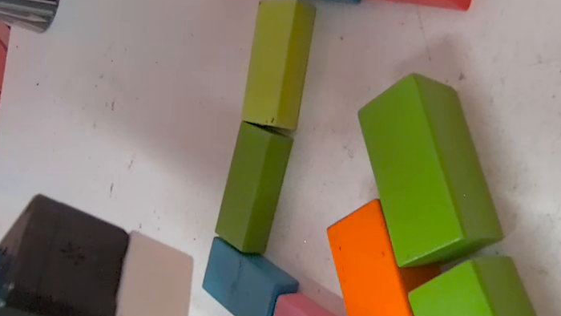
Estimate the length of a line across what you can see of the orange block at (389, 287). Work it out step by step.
Physical size ≈ 3.5 cm
Edge pixels: (345, 299), (432, 277)
Size in the image = √((432 - 345)² + (299 - 277)²) = 90 px
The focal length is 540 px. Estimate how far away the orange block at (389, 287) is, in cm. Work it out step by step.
Distance from the camera = focal length · physical size / size in the image = 540 · 3.5 / 90 = 21.0 cm
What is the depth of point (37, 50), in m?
0.555
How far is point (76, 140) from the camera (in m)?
0.473
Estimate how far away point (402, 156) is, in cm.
19.7
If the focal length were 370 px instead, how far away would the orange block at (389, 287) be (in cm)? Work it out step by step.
Distance from the camera = focal length · physical size / size in the image = 370 · 3.5 / 90 = 14.4 cm
